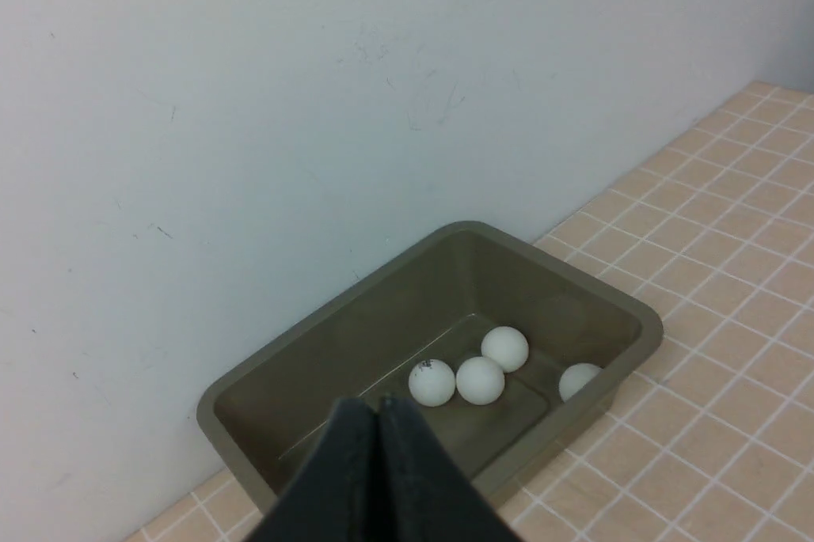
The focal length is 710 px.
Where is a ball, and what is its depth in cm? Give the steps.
Location: (479, 373)
Edges: (456, 380), (503, 380)
Size in the image = 503 − 456 = 47 px
Real size ≈ 3.9 cm
Distance from the camera = focal length × real size / size in the image = 710 × 3.9 / 47 = 58.9 cm
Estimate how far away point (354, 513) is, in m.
0.081
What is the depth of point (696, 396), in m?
0.570
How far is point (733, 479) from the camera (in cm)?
50.8
